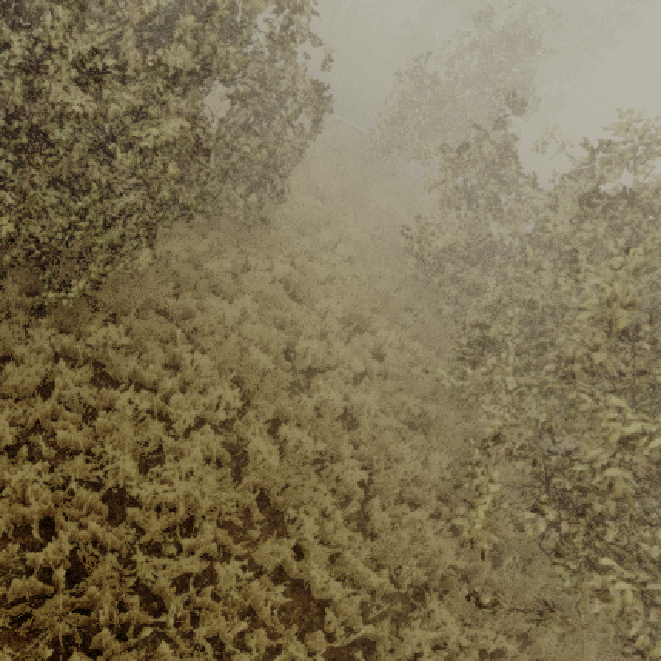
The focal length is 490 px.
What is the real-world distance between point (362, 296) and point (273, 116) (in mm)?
3944

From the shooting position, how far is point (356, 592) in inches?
234

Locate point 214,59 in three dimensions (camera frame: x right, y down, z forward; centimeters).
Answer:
(-153, -344, 659)

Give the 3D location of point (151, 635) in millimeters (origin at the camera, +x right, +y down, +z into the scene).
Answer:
(-1821, 3116, 4548)

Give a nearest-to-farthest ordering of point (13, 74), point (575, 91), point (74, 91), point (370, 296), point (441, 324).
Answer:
1. point (74, 91)
2. point (13, 74)
3. point (370, 296)
4. point (441, 324)
5. point (575, 91)

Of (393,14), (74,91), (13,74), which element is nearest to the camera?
(74,91)

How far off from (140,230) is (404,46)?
32.5 meters

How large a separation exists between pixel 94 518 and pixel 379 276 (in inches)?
327

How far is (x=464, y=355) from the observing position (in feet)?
27.0

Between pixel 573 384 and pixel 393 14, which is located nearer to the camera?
pixel 573 384

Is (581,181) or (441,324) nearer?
(581,181)

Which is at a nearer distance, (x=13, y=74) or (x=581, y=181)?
(x=13, y=74)

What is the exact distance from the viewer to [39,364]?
570 cm

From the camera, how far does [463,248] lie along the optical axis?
35.2 feet

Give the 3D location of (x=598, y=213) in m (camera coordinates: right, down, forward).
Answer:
(3.56, -1.52, 7.41)

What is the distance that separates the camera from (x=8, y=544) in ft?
14.7

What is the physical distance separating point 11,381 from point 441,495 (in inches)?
250

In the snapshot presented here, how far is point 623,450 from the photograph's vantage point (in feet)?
17.6

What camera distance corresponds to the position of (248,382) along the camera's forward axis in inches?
300

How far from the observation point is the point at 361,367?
893cm

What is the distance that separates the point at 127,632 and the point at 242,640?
1.22 meters

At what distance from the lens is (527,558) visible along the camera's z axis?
7510 millimetres

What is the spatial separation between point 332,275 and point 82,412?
643 cm
